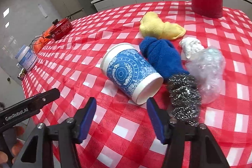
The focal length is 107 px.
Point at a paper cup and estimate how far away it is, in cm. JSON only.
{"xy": [130, 71], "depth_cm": 14.0}
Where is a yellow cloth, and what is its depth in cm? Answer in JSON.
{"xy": [161, 29], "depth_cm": 20.7}
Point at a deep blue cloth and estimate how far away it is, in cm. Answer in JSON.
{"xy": [161, 58], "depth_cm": 15.6}
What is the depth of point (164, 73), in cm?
15.5
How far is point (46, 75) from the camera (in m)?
0.361
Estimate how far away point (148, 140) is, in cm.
12.3
